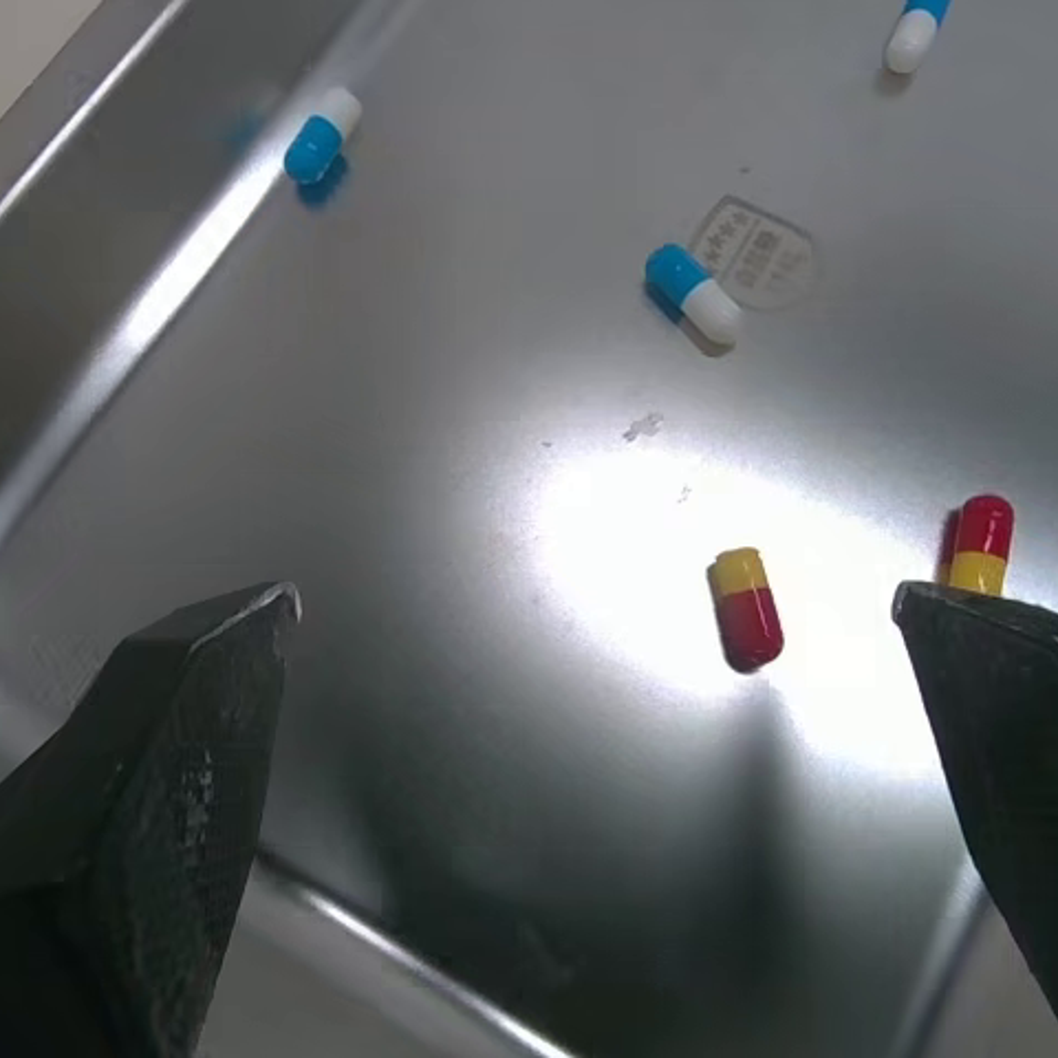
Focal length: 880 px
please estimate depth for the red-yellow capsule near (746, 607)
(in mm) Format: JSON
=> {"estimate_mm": 132}
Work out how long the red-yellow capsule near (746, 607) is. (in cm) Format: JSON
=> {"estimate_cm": 1.8}
